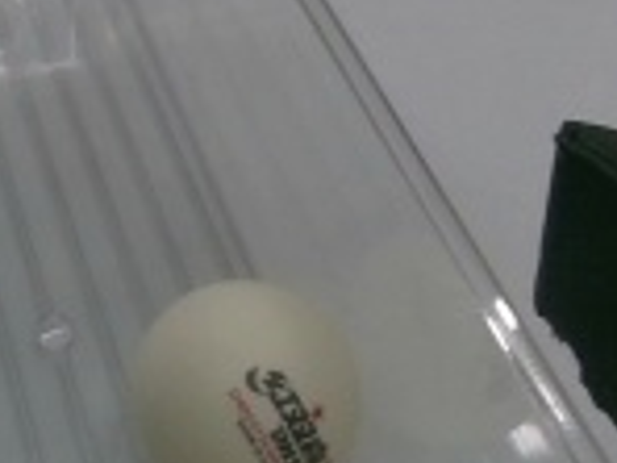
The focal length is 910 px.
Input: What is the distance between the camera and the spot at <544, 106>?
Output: About 24.8 cm.
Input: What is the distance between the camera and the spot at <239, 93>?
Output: About 23.0 cm.
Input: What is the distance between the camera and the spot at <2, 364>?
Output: About 18.2 cm.
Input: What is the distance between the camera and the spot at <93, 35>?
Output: About 22.9 cm.
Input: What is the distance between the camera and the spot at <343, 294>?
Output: About 20.8 cm.
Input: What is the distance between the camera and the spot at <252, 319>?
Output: About 15.3 cm.
